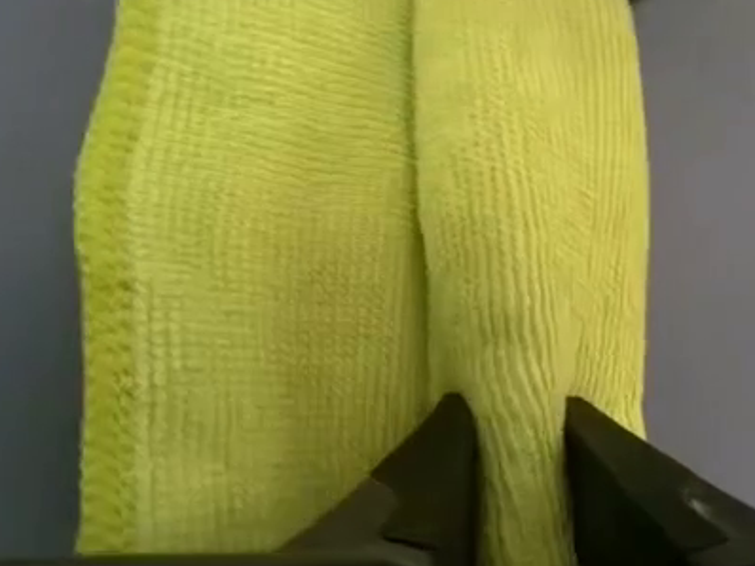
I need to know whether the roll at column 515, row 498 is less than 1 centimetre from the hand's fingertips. No
